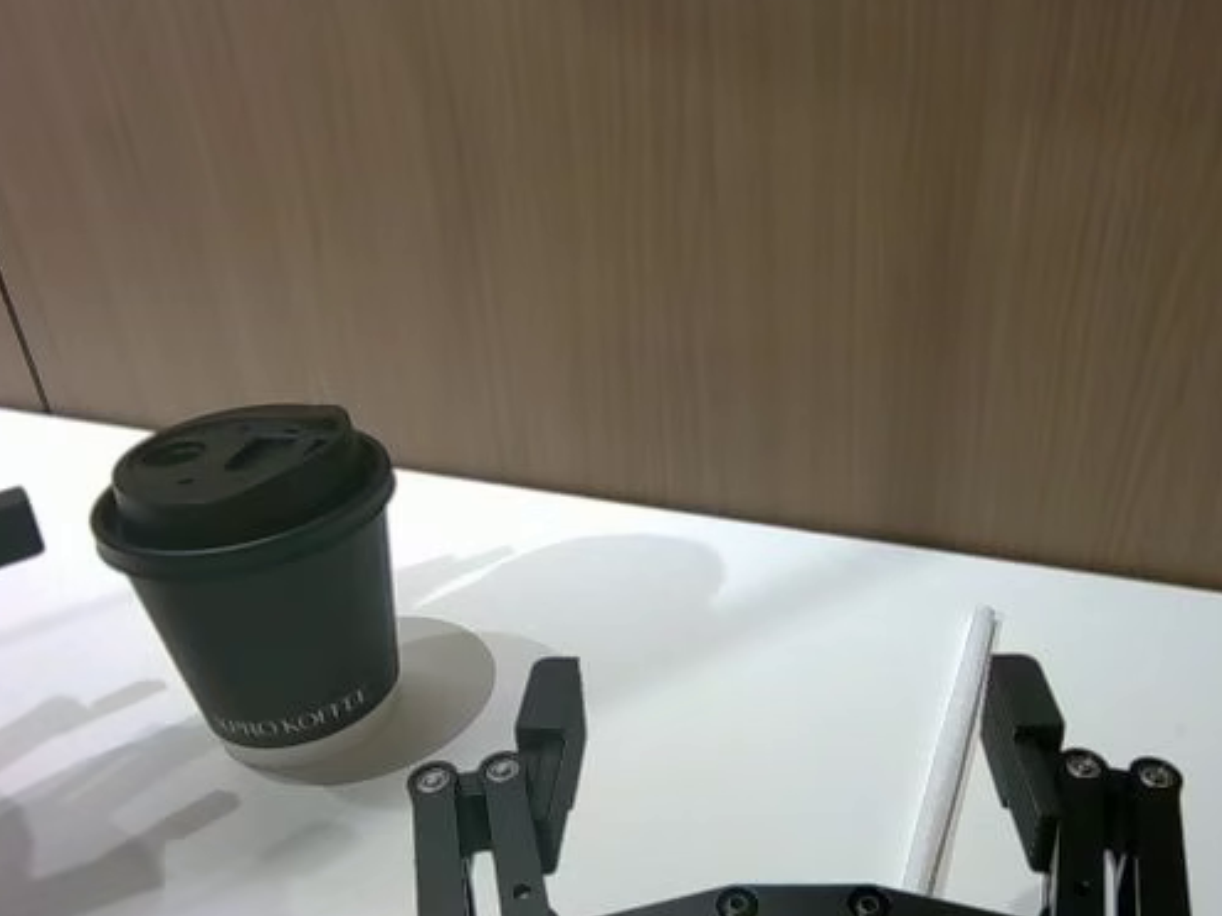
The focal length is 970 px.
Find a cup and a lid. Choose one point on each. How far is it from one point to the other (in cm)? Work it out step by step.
Cup: at (243, 527), depth ≈ 27.5 cm
Lid: at (250, 472), depth ≈ 28.4 cm
Offset across the image ≈ 1.6 cm
Depth offset = 28.4 - 27.5 = 0.9 cm
Total distance = sqrt(offset across the image^2 + depth offset^2) = sqrt(1.6^2 + 0.9^2) = 1.8 cm
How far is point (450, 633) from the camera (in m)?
0.389
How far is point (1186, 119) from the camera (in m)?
0.321
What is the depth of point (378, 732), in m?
0.341
